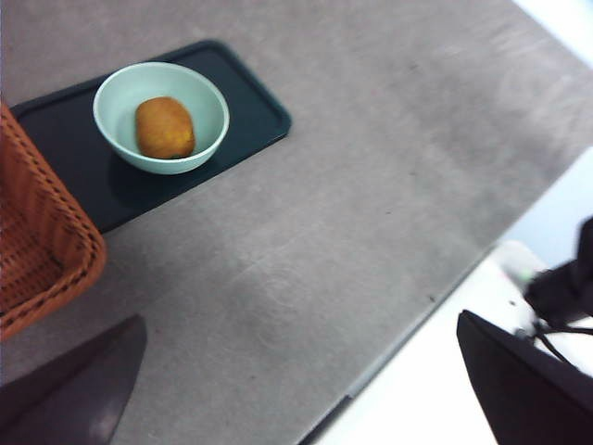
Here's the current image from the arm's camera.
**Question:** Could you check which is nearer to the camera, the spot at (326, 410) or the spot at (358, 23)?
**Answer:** the spot at (326, 410)

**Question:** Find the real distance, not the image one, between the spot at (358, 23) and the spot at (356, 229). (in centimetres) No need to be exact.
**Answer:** 35 centimetres

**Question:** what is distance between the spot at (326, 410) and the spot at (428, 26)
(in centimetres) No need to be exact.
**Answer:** 60 centimetres

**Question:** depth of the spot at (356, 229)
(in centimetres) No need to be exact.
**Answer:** 47 centimetres

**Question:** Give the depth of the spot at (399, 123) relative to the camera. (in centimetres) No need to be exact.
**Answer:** 57 centimetres

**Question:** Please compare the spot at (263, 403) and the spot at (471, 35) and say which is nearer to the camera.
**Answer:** the spot at (263, 403)

